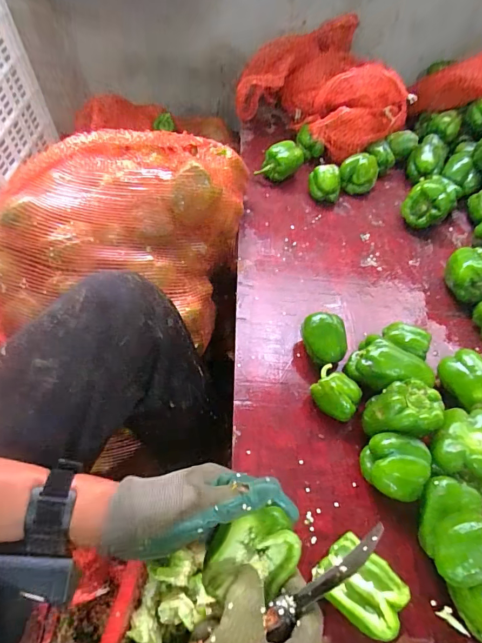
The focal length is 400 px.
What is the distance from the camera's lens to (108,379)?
429 mm

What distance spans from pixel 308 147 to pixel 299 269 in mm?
339

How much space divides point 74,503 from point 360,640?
1.044 ft

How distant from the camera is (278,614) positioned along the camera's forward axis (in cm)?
32.9

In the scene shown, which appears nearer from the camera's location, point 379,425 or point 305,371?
point 379,425

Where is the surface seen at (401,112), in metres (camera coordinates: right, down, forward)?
(0.353, -0.459, 0.923)

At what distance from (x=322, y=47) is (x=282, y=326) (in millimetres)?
738

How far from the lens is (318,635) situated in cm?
32.2

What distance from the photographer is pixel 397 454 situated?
45.2 cm

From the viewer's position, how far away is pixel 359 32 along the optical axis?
39.76 inches

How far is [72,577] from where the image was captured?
1.031 ft

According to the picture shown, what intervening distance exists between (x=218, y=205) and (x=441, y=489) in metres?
0.496

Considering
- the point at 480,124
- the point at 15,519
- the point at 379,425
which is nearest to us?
the point at 15,519

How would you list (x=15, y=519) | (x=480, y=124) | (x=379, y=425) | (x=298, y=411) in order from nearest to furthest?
(x=15, y=519), (x=379, y=425), (x=298, y=411), (x=480, y=124)

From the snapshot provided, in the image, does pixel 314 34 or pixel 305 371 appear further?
pixel 314 34

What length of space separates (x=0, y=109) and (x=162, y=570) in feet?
3.230

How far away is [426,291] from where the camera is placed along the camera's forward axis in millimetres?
698

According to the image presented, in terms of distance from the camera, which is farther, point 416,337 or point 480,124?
point 480,124

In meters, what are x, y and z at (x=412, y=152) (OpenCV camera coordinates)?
(0.382, -0.376, 0.933)

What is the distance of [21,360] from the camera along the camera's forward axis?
0.413 meters

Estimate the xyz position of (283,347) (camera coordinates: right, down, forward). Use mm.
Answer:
(63, 40, 597)

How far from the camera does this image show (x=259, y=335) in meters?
0.607

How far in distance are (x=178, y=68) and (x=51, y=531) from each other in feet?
3.894
